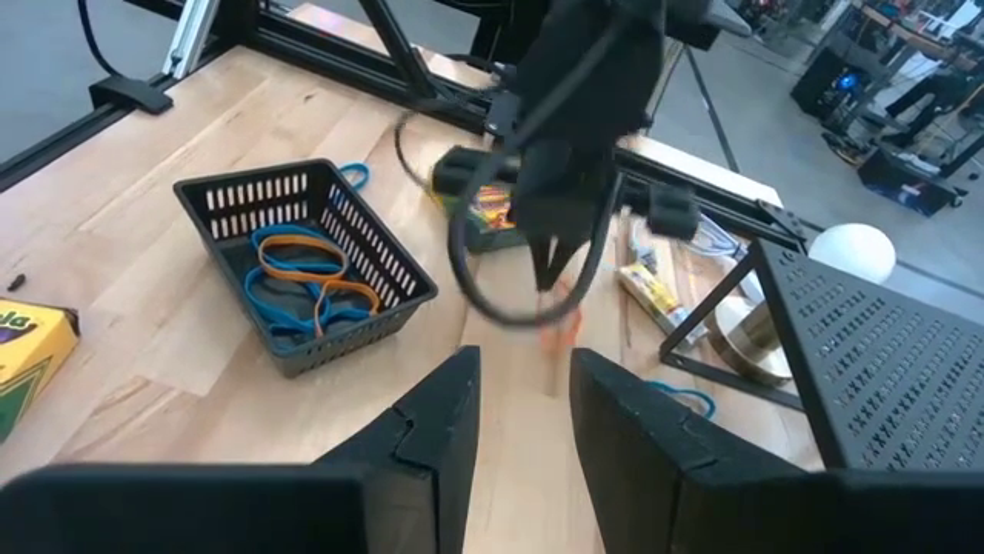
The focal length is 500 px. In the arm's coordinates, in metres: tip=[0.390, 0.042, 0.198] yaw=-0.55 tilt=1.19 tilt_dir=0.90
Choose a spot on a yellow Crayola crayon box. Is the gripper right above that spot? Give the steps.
Yellow Crayola crayon box: at (39, 328)
Going straight down, the gripper lands: below the picture
Error right in the picture: about -0.203 m
Error up in the picture: about 0.104 m
Picture right, in the arm's axes = (cos(yaw), sin(yaw)) = (cos(-0.55), sin(-0.55)) = (0.853, -0.523)
Picture up, in the arm's axes = (-sin(yaw), cos(yaw)) = (0.523, 0.853)
Move = error right * picture right + error up * picture up = -0.203 * (0.853, -0.523) + 0.104 * (0.523, 0.853) = (-0.119, 0.195) m
New position = tip + move = (0.390, 0.042) + (-0.119, 0.195) = (0.271, 0.237) m
Distance to move = sqrt((-0.119)^2 + 0.195^2) = 0.228 m
Lined up (within 0.02 m)? 0.228 >= 0.02, so no
